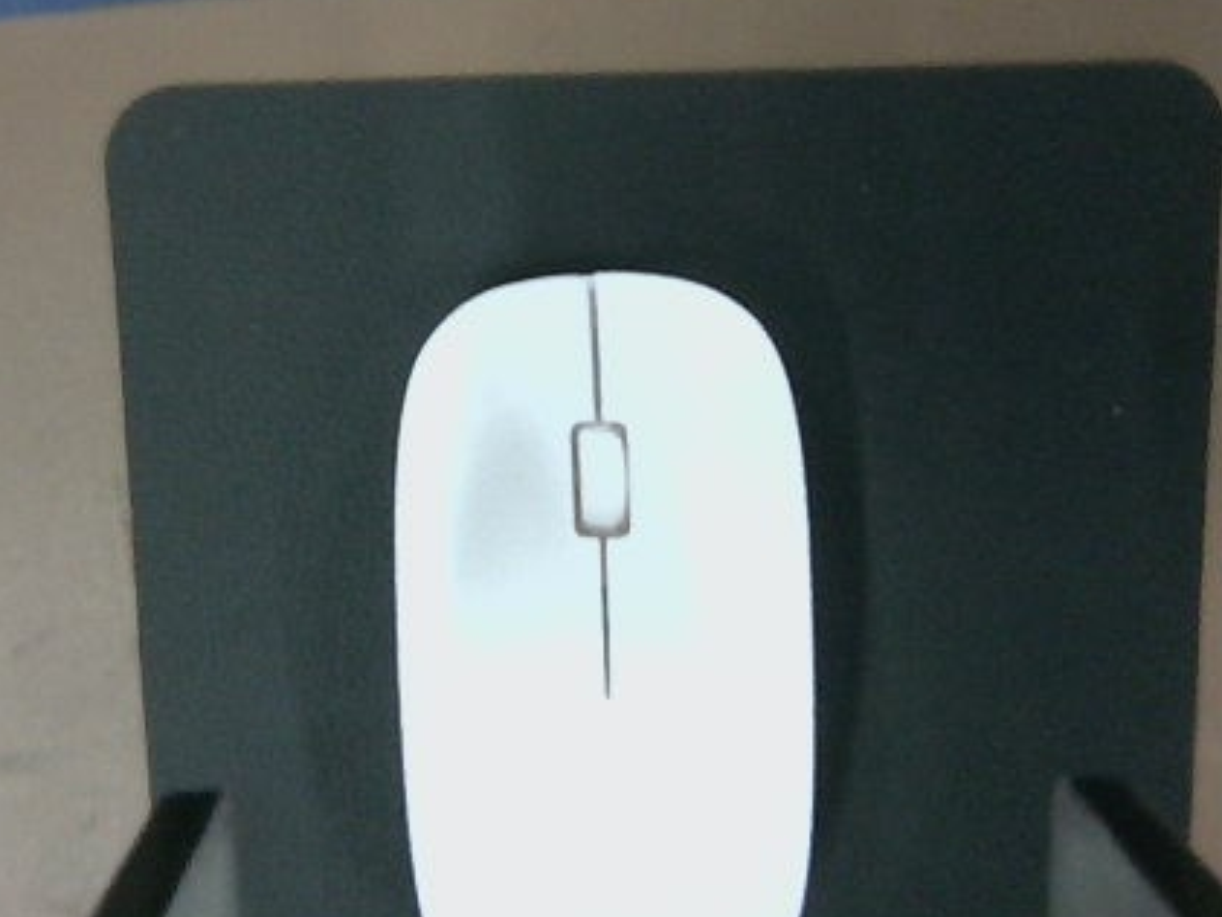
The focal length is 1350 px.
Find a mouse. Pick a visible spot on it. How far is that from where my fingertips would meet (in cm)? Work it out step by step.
Where the fingertips would meet: pixel (633, 813), depth ~ 16.0 cm
Mouse: pixel (602, 538), depth ~ 19.1 cm
Forward = object depth - fingertip depth = 19.1 - 16.0 = 3.1 cm
Right of the fingertips ~ -0.2 cm
Down from the fingertips ~ -2.8 cm
Straight-line distance = sqrt(forward**2 + right**2 + down**2) = sqrt(3.1**2 + (-0.2)**2 + (-2.8)**2) = 4.2 cm
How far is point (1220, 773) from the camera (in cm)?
21.4
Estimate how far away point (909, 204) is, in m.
0.201
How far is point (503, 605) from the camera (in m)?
0.192
